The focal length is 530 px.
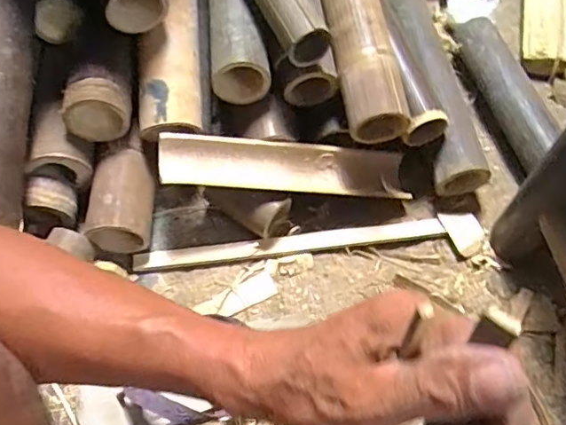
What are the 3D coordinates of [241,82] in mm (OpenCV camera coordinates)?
(-48, -149, 617)

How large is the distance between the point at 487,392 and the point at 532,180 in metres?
0.404

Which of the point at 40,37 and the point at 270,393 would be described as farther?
the point at 40,37

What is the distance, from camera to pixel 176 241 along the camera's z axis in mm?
644

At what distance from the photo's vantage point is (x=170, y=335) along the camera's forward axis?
0.277 m

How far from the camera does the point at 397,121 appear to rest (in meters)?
0.587

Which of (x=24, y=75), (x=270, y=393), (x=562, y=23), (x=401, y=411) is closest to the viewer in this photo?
(x=401, y=411)

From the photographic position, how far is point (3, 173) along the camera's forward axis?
1.771 feet

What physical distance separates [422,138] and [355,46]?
0.133 m

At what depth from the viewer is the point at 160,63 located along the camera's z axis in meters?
0.607

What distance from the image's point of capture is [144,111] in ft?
1.950

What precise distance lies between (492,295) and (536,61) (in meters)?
0.343

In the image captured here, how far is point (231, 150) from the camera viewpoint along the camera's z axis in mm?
617

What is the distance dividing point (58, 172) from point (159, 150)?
12.2cm

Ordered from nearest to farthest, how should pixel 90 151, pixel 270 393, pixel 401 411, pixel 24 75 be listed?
pixel 401 411 < pixel 270 393 < pixel 24 75 < pixel 90 151

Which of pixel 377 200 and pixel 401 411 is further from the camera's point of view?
pixel 377 200

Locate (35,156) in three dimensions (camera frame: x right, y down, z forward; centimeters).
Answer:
(-27.5, -6.2, 59.0)

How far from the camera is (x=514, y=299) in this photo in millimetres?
597

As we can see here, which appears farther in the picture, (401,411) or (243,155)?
(243,155)

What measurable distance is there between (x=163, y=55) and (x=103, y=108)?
3.58 inches

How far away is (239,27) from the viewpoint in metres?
0.612

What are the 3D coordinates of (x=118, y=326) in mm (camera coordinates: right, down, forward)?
(-88, 61, 282)

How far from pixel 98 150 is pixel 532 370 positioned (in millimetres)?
539
